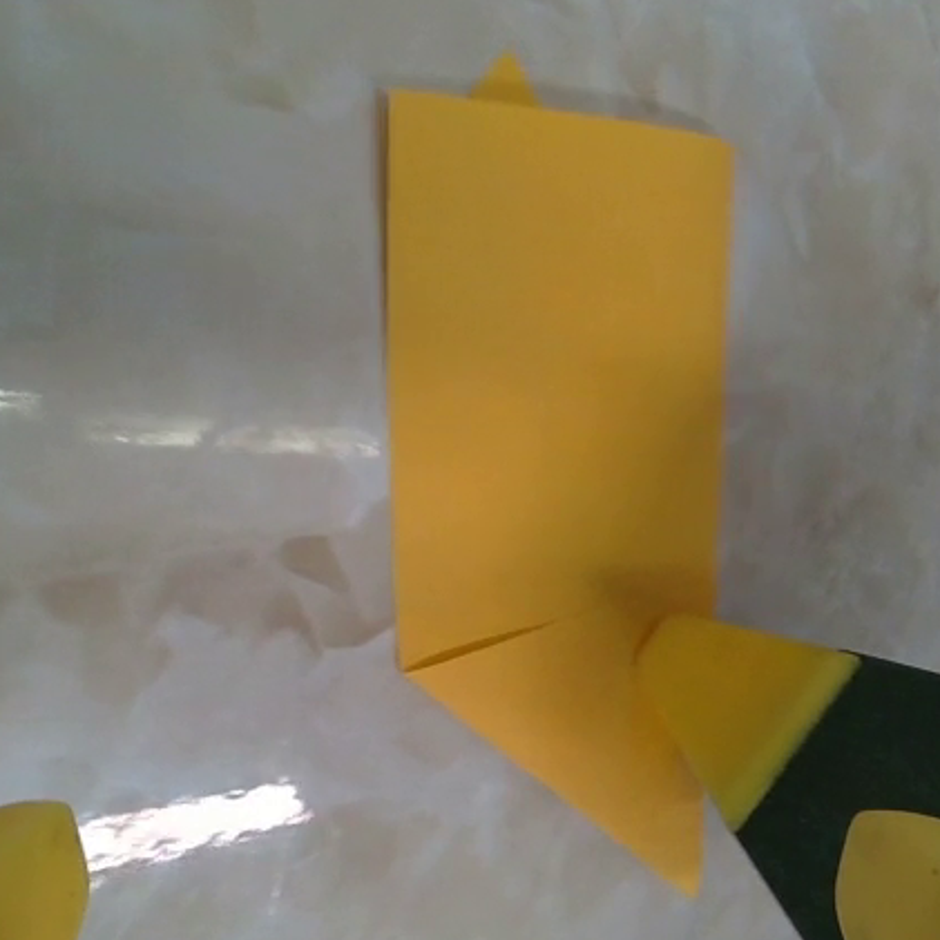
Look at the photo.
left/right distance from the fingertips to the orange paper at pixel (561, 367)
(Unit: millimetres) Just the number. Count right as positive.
19

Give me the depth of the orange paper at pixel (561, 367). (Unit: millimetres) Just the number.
173

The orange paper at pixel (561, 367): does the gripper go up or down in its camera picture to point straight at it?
up

